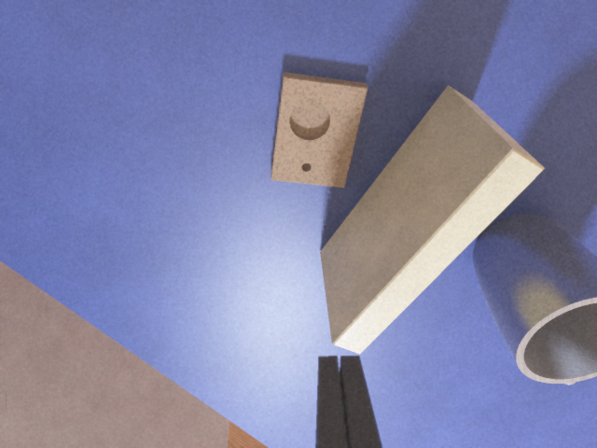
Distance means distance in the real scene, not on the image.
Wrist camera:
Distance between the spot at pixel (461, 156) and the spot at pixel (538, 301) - 9.4 centimetres
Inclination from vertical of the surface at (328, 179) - 90°
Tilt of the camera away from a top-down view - 35°
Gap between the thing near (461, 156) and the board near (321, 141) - 1.6 centimetres
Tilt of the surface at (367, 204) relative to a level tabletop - 90°
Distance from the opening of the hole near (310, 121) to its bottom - 0.5 centimetres
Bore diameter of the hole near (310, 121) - 2.2 centimetres
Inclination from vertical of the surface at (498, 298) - 2°
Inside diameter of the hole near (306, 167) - 0.5 centimetres
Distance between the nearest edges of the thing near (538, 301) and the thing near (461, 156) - 6.4 centimetres
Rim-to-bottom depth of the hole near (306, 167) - 0.4 centimetres
